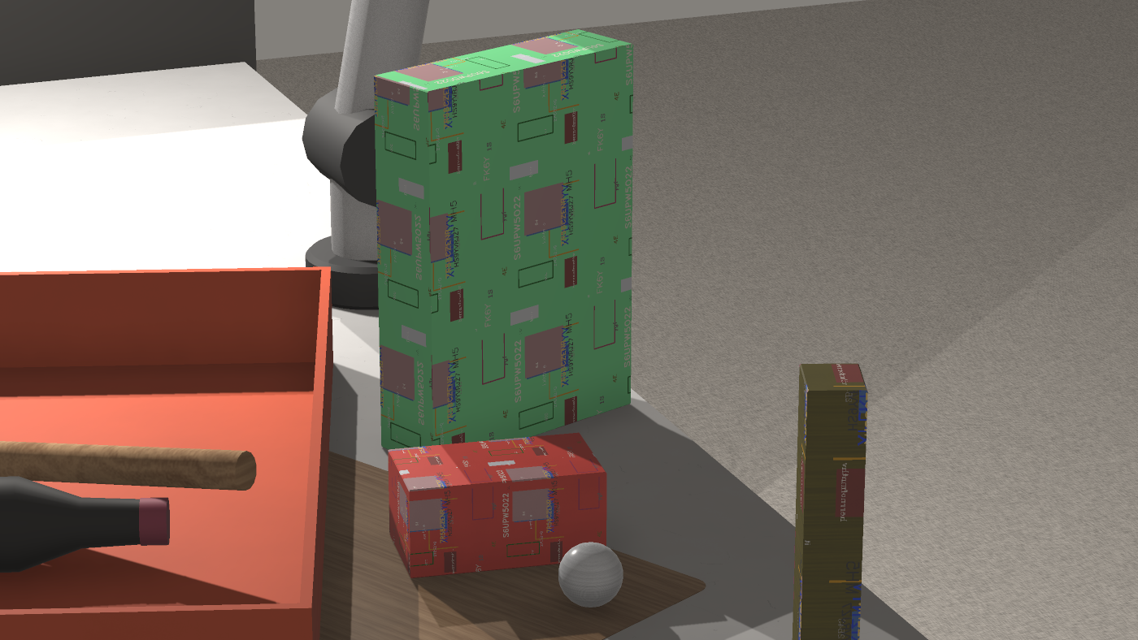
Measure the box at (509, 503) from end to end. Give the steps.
Actual size ≈ 13.9 cm
Endpoints: (389, 514), (605, 495)
Size in the image = √((605 − 389)² + (514 − 495)²) = 217 px
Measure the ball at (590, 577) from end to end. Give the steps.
Actual size ≈ 3.9 cm
Endpoints: (590, 542), (590, 607)
Size in the image = 607 − 542 = 65 px
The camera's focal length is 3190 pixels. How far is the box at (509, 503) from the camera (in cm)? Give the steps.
Depth = focal length × actual size ÷ size in the image = 3190 × 13.9 ÷ 217 = 204.3 cm
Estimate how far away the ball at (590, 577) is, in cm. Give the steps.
Depth = focal length × actual size ÷ size in the image = 3190 × 3.9 ÷ 65 = 191.4 cm
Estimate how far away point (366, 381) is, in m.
2.33
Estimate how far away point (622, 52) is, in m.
2.19
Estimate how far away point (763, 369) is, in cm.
495.9
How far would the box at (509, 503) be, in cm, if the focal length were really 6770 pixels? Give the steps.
Depth = focal length × actual size ÷ size in the image = 6770 × 13.9 ÷ 217 = 433.7 cm
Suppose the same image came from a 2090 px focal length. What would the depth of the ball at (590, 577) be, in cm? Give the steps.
Depth = focal length × actual size ÷ size in the image = 2090 × 3.9 ÷ 65 = 125.4 cm
